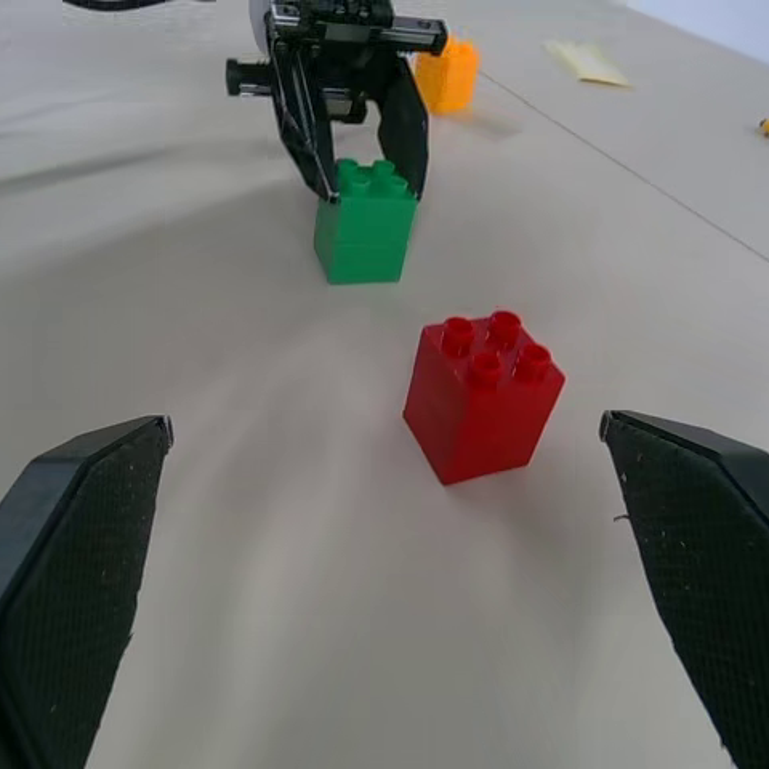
For my lab report, what is the width of the red cube at (x=483, y=393)? Tell me briefly. Answer: I'd put it at 5.1 cm.
